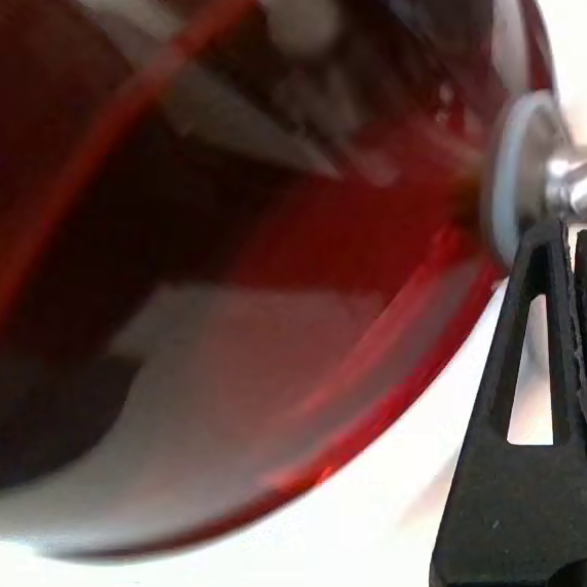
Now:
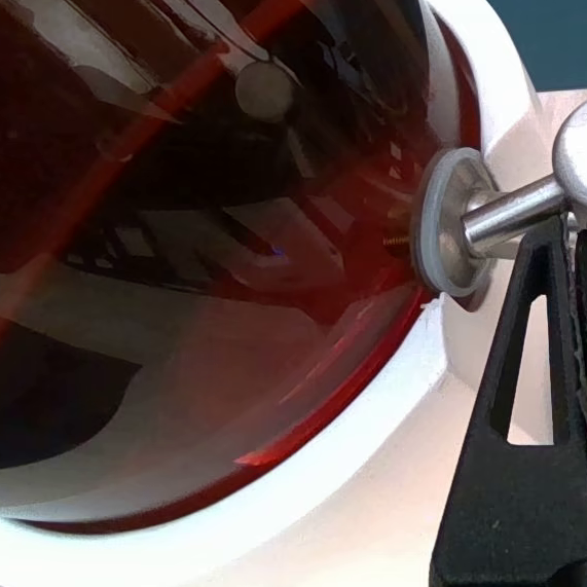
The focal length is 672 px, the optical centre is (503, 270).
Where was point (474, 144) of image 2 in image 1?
[547, 89]
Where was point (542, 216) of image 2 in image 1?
out of view
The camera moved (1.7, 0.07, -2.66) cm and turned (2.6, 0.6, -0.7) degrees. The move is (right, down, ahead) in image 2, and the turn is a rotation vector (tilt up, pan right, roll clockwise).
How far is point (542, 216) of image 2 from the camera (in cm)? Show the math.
In image 1: out of view, so can't triangulate
Depth by eye ≈ 13.0 cm
